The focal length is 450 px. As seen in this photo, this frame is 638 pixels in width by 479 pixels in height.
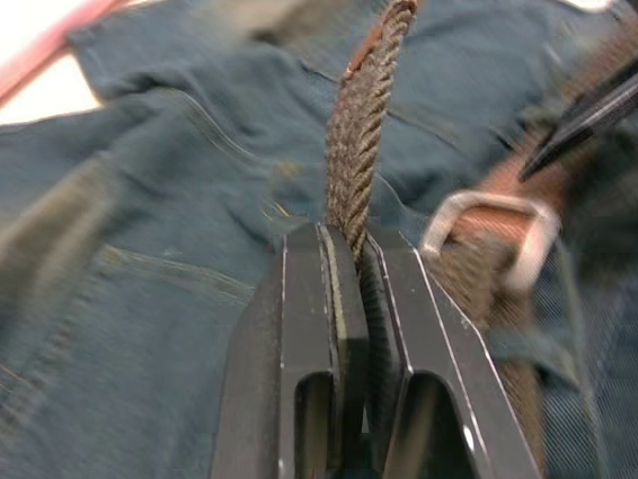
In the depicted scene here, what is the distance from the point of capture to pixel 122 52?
1.319 feet

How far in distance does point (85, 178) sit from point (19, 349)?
10.7 centimetres

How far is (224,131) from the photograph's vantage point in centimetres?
29.4

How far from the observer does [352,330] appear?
0.063m

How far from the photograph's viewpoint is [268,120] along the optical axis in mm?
301

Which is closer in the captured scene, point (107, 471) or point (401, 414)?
point (401, 414)

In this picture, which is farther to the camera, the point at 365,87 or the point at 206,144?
the point at 206,144

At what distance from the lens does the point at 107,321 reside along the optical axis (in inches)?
9.18

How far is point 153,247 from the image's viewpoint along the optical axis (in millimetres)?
254

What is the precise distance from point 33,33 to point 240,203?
301 millimetres

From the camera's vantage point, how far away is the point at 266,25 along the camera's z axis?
0.370 meters

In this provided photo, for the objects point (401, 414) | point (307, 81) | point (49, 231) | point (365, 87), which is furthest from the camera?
point (307, 81)

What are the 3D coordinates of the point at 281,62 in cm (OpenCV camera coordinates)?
(-2.9, -13.2, 32.7)

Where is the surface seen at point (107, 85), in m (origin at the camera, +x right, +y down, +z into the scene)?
(-0.178, -0.130, 0.365)

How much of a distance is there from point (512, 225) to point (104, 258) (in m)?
0.217

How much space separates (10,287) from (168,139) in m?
0.126

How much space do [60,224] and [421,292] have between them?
0.836 ft

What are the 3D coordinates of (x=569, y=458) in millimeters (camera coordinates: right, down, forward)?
(91, 80, 164)

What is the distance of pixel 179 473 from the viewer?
18.5 cm

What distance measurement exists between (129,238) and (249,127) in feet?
0.347

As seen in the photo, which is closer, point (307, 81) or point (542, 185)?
point (542, 185)

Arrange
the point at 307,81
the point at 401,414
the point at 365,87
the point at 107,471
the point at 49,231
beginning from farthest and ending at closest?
the point at 307,81
the point at 49,231
the point at 107,471
the point at 365,87
the point at 401,414

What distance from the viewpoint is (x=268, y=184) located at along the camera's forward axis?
26.6 centimetres
